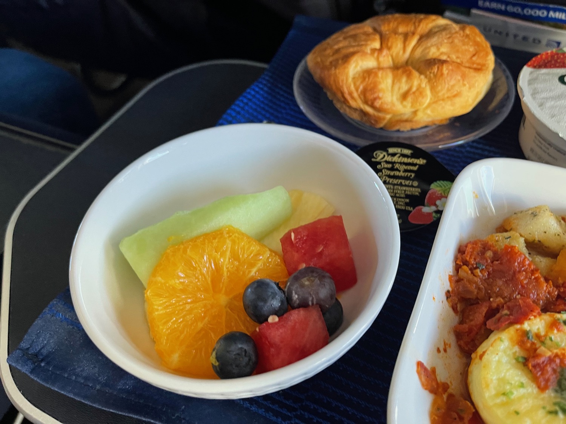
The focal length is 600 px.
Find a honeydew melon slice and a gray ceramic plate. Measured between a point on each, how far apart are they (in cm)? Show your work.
Honeydew melon slice: pixel (206, 221), depth ~ 24.5 cm
Gray ceramic plate: pixel (415, 137), depth ~ 30.7 cm
Difference in the image plane ~ 10.8 cm
Depth difference = 30.7 - 24.5 = 6.2 cm
Distance = sqrt(difference in the image plane**2 + depth difference**2) = sqrt(10.8**2 + 6.2**2) = 12.5 cm
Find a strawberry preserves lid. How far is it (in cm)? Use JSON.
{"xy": [410, 181], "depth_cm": 27.7}
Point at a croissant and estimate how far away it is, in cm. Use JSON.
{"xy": [403, 70], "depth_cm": 29.7}
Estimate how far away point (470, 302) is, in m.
0.227
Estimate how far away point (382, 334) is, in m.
0.237
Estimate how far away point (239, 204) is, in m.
0.251
